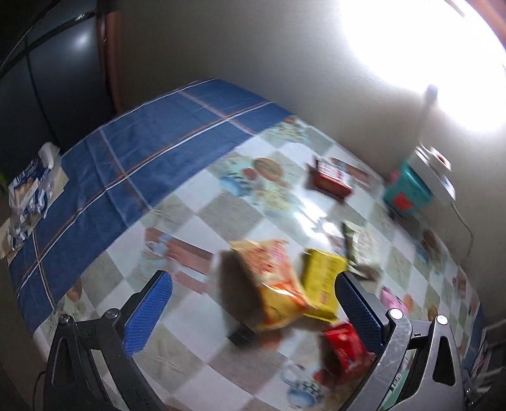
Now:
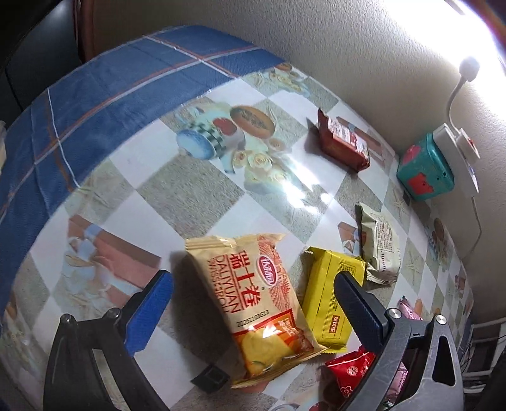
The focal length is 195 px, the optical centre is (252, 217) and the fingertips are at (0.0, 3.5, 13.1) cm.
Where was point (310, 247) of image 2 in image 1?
[307, 249]
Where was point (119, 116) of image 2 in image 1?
[175, 163]
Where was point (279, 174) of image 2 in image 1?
[286, 204]
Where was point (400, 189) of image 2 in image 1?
[385, 208]
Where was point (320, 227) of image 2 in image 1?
[314, 237]
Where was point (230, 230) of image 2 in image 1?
[256, 238]
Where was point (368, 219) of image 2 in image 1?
[350, 230]
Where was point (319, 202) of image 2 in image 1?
[313, 221]
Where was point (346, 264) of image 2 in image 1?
[332, 259]
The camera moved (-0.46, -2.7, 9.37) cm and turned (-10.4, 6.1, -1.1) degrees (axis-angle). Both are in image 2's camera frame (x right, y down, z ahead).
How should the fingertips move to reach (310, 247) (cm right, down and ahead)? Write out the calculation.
In image 1: (307, 249)
Lens distortion: small
Corrected for the turn = (307, 249) rotated by (10.4, -6.1, 1.1) degrees = (284, 214)
Parallax in y = 214 - 247 = -33 px
Pixels from centre = 214 - 217 = -3 px
Depth = (focal length * move down - pixels from centre * move ahead) / parallax = (195 * (-2.7) - (-3) * 9.37) / (-33) = (-526.5 - (-28.11)) / (-33) = -498.39 / (-33) = 15.1 cm
Right of the camera: about 4.7 cm
Down from the camera: about 2.4 cm
From the fingertips = (right, down, depth) - fingertips = (4.7, 2.4, 15.1) - (0.0, 3.5, 13.1) = (4.7, -1.1, 2.0) cm
Between the fingers? no
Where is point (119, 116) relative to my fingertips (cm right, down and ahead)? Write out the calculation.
In image 1: (175, 163)
Lens distortion: too large to triangulate
Depth: about 14.6 cm
Right of the camera: about -13.8 cm
Down from the camera: about -10.5 cm
From the fingertips = (right, down, depth) - fingertips = (-13.8, -10.5, 14.6) - (0.0, 3.5, 13.1) = (-13.8, -14.0, 1.5) cm
Between the fingers? no
